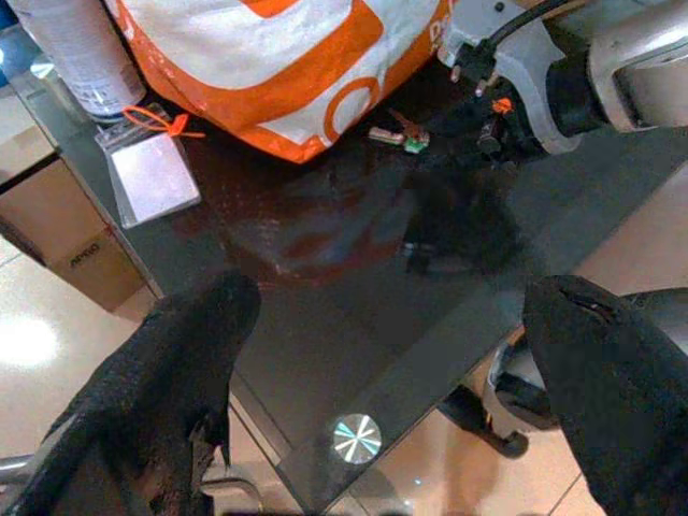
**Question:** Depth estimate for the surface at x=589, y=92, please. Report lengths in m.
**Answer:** Somewhere near 0.242 m.

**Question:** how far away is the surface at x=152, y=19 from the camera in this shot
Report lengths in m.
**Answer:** The depth is 0.256 m.

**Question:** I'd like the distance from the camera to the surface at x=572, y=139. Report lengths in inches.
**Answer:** 10.8 in from the camera.

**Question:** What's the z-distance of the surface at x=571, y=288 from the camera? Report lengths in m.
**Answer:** 0.088 m from the camera.

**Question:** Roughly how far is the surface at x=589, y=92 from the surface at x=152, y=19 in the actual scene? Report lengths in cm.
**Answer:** It's about 25.7 cm.

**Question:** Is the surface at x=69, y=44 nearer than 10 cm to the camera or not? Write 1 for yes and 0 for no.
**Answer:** 0

